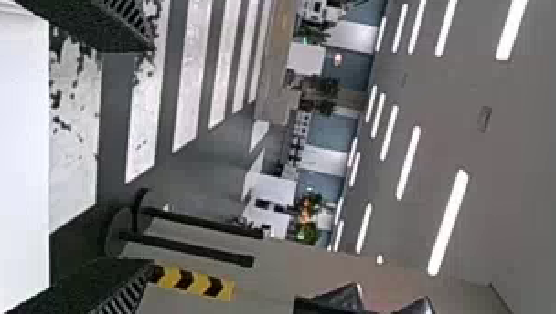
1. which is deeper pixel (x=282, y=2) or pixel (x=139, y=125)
Pixel (x=282, y=2).
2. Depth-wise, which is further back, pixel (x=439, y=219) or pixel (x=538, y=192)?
Pixel (x=439, y=219).
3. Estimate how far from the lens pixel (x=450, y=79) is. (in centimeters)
509 centimetres.
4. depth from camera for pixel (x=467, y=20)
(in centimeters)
494 centimetres.
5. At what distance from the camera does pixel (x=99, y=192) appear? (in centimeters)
225 centimetres.
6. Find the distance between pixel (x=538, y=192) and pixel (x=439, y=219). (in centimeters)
183 centimetres.
